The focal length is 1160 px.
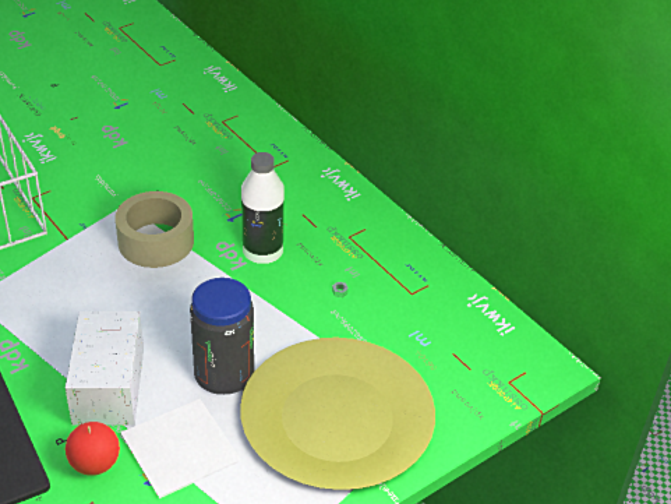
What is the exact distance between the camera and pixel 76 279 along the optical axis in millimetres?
1565

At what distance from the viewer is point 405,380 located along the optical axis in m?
1.44

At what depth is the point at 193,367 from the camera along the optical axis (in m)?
1.46

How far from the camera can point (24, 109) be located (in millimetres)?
1845

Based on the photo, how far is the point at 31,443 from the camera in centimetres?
134.9

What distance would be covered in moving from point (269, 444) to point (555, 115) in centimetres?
58.1

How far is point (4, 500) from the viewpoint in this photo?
128.9cm

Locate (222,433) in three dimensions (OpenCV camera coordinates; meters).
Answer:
(-0.135, 0.216, 1.379)

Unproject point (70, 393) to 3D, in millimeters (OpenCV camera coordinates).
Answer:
(-309, 164, 1343)

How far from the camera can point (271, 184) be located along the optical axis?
1.53 metres

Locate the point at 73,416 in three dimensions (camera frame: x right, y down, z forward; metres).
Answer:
(-0.312, 0.196, 1.372)

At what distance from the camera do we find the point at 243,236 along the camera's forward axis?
5.234 feet

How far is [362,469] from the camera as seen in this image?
4.399 ft
